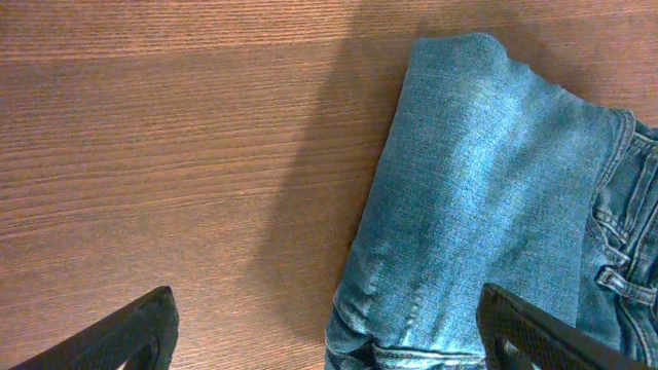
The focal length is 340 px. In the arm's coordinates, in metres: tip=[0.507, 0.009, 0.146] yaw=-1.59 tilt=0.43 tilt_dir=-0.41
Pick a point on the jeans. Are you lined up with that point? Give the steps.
Jeans: pixel (512, 199)
Going straight down, the gripper lands at: (292, 219)
Offset right in the image ≈ 0.130 m
Offset up in the image ≈ 0.019 m
Image right, in the arm's axes = (cos(yaw), sin(yaw)) = (cos(-1.59), sin(-1.59)) = (-0.019, -1.000)
Image up, in the arm's axes = (-sin(yaw), cos(yaw)) = (1.000, -0.019)
Move = offset right × image right + offset up × image up = 0.130 × (-0.019, -1.000) + 0.019 × (1.000, -0.019) = (0.017, -0.130) m
Target = tip + move = (0.507, 0.009) + (0.017, -0.130) = (0.524, -0.121) m
Distance to move = √(0.017² + (-0.130)²) = 0.131 m
Lined up (within 0.02 m)? 0.131 ≥ 0.02, so no
